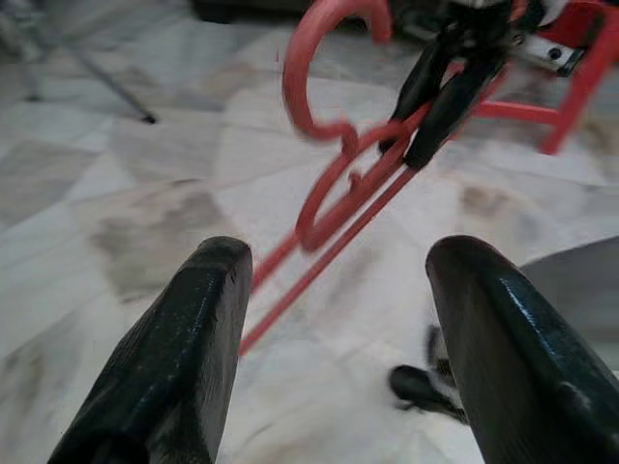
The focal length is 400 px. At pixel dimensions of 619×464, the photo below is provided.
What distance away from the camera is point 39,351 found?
2.785ft

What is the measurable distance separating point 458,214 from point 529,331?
95.9cm

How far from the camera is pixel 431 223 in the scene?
0.949m

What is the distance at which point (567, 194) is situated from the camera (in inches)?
39.02

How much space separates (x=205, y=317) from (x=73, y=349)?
3.162 feet

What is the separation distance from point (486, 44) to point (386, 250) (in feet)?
2.320

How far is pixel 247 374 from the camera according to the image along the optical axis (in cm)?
79.7

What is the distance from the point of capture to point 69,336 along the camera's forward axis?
0.857 m

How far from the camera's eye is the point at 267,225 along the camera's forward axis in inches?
37.40

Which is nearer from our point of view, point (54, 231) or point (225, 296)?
point (225, 296)

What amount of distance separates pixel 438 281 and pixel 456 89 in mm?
171

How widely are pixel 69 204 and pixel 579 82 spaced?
4.112 ft

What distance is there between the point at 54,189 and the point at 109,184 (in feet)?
0.464

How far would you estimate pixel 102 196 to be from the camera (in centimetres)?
99.1

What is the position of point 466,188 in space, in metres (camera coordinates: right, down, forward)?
(0.390, -0.110, 0.998)

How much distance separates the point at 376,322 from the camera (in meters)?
0.840

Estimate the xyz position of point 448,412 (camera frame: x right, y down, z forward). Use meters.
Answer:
(0.256, 0.343, 0.742)

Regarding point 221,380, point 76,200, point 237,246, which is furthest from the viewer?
point 76,200

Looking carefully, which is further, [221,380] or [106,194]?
[106,194]

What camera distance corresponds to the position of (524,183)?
39.70 inches

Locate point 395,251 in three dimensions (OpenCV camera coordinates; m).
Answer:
(0.190, 0.046, 0.916)

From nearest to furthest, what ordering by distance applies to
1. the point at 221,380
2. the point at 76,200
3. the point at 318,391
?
the point at 221,380, the point at 318,391, the point at 76,200

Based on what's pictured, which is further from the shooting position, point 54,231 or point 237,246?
point 54,231
